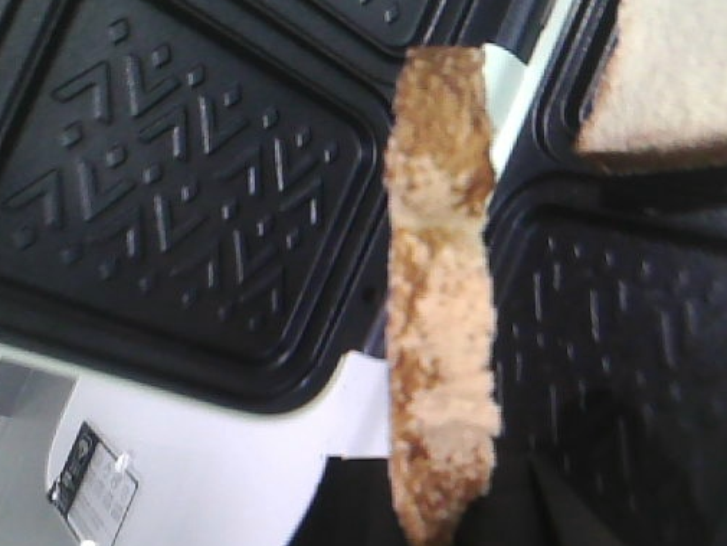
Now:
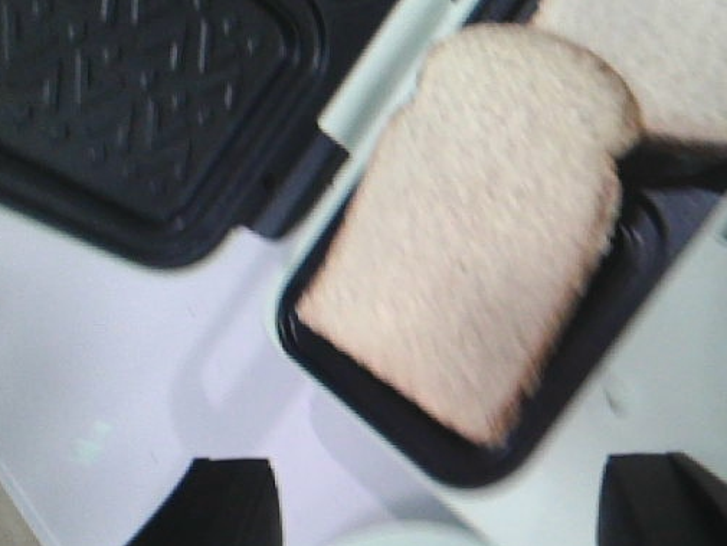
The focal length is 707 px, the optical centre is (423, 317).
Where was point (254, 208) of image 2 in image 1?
[359, 328]
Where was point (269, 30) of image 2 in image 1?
[345, 139]
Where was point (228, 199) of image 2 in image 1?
[330, 320]
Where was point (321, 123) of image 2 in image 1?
hidden
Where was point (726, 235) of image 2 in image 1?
out of view
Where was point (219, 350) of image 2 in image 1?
hidden
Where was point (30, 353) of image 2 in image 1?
[172, 523]
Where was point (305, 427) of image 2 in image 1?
out of view
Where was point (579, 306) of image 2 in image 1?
out of view
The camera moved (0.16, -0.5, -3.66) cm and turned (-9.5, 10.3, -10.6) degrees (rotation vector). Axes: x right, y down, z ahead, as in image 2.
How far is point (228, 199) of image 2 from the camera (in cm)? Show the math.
In image 1: (330, 320)
Lens distortion: small
With the camera's turn undone = (330, 320) rotated by (9.5, -10.3, 10.6) degrees = (206, 169)
Shift in y = 169 − 199 = -30 px
Pixels from centre = 169 − 317 = -148 px
Depth = (focal length × move down − pixels from centre × move ahead) / shift = (707 × (-0.5) − (-148) × (-3.66)) / (-30) = (-353.5 − 541.68) / (-30) = -895.18 / (-30) = 29.8 cm
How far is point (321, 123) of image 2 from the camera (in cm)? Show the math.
In image 1: hidden, so can't triangulate
Depth by eye ≈ 30.2 cm
